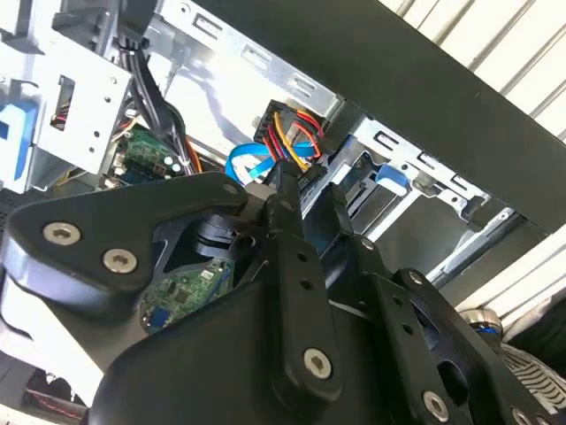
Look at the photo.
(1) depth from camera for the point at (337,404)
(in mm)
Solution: The range from the camera to the point at (337,404) is 68 mm.
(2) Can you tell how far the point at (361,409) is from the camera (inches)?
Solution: The camera is separated from the point at (361,409) by 2.7 in.
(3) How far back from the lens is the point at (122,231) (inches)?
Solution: Measured from the camera, the point at (122,231) is 3.1 in away.
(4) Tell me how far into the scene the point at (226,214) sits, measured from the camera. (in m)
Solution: The camera is separated from the point at (226,214) by 0.113 m.
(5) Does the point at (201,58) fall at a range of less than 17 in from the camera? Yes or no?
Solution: yes
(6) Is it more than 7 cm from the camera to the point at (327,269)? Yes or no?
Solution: yes
